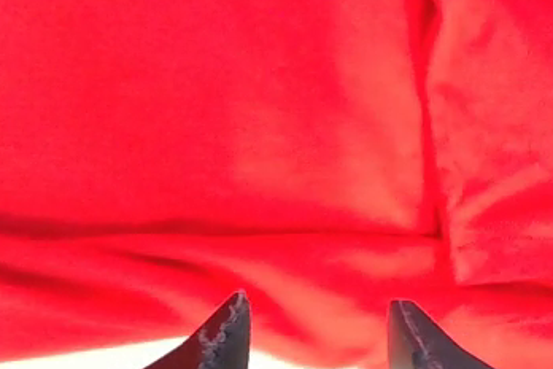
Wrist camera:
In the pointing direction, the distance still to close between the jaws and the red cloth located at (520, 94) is 0.098 m.
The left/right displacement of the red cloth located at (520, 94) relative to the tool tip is 0.069 m to the right.
